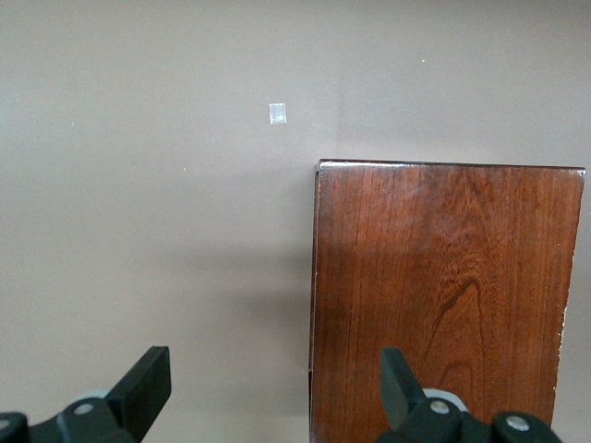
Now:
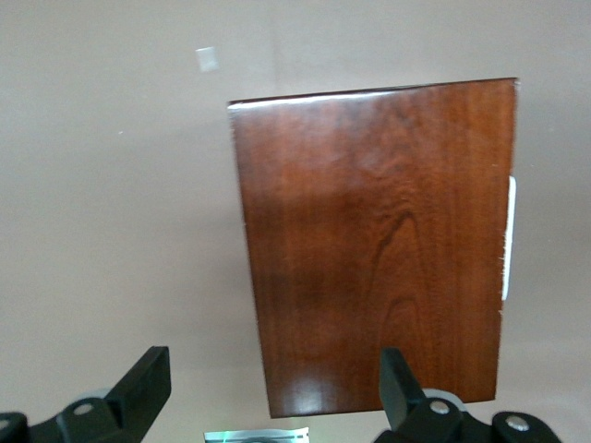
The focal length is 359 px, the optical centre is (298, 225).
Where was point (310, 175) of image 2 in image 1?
[386, 235]
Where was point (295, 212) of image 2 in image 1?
[367, 268]
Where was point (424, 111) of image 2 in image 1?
[497, 188]
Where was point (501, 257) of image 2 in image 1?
[559, 333]
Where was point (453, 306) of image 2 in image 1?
[508, 377]
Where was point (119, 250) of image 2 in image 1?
[161, 281]
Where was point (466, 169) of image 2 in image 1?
[531, 245]
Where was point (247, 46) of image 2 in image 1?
[315, 106]
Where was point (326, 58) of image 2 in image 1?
[386, 125]
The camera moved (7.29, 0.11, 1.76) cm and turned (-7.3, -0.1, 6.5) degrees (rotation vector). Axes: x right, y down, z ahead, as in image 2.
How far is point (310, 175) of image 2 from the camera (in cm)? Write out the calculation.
Match in image 1: (386, 235)
Lens distortion: small
Without the rotation = (386, 235) rotated by (7.3, 0.1, -6.5) degrees = (385, 179)
Shift in x = 385 - 310 = 75 px
Pixels from centre = 385 - 298 = 87 px
Depth = (focal length * move right - pixels from centre * move ahead) / shift = (359 * 7.29 - 87 * 1.76) / 75 = (2617.11 - 153.12) / 75 = 2463.99 / 75 = 32.9 cm
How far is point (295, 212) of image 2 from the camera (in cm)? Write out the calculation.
Match in image 1: (367, 268)
Lens distortion: small
Without the rotation = (367, 268) rotated by (7.3, 0.1, -6.5) degrees = (369, 214)
Shift in x = 369 - 295 = 74 px
Pixels from centre = 369 - 298 = 71 px
Depth = (focal length * move right - pixels from centre * move ahead) / shift = (359 * 7.29 - 71 * 1.76) / 74 = (2617.11 - 124.96) / 74 = 2492.15 / 74 = 33.7 cm
